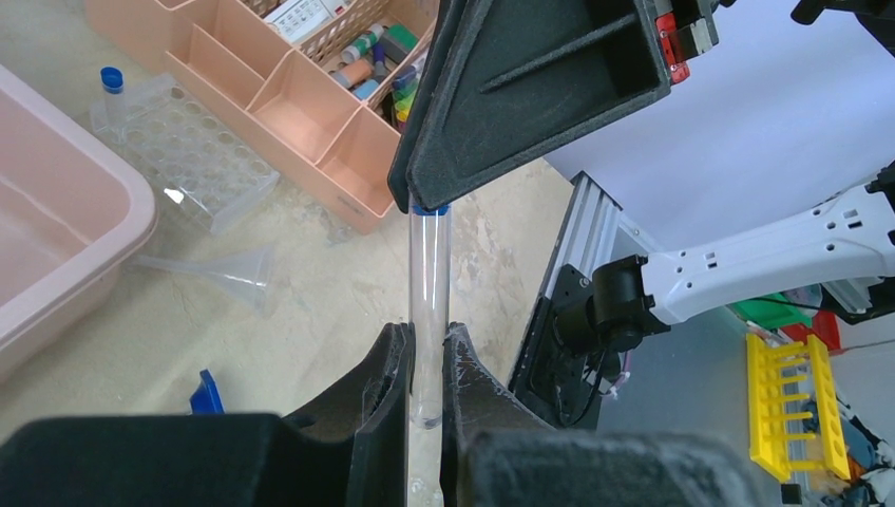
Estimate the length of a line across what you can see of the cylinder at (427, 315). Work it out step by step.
True span ≈ 1.1 cm
Endpoints: (410, 315), (448, 315)
Span in pixels = 448 - 410 = 38 px
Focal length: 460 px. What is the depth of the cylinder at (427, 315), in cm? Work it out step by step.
Depth = focal length · true span / span in pixels = 460 · 1.1 / 38 = 13.3 cm
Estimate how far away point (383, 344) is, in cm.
11.5
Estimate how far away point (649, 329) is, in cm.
46.6
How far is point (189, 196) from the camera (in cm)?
40.3
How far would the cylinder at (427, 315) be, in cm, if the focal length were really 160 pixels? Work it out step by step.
Depth = focal length · true span / span in pixels = 160 · 1.1 / 38 = 4.6 cm
